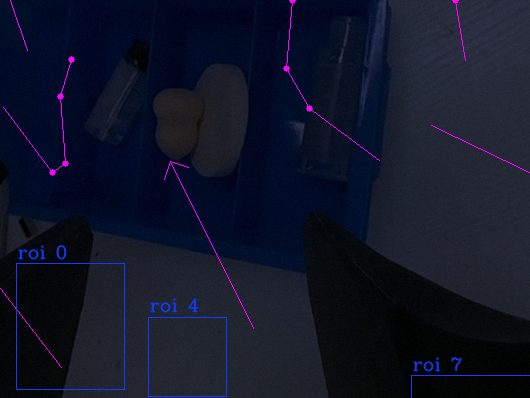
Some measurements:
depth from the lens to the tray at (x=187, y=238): 14 inches.
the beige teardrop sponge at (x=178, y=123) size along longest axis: 2 inches.
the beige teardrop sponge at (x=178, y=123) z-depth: 16 inches.
